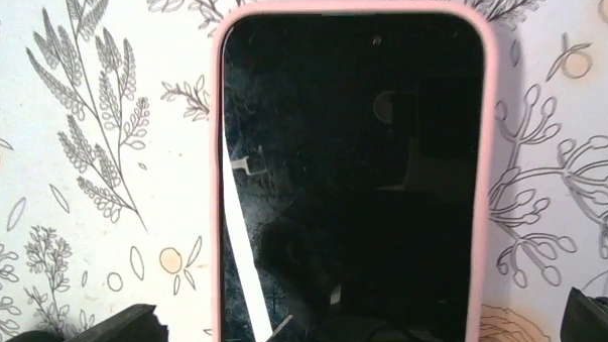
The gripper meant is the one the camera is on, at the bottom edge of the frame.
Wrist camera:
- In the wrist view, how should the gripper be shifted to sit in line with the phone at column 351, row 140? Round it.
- Left 1 cm, up 3 cm
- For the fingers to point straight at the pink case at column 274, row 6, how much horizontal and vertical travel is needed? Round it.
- Left 3 cm, up 6 cm
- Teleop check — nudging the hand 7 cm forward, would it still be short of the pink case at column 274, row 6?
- Nope
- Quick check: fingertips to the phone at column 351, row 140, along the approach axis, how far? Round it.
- 4 cm
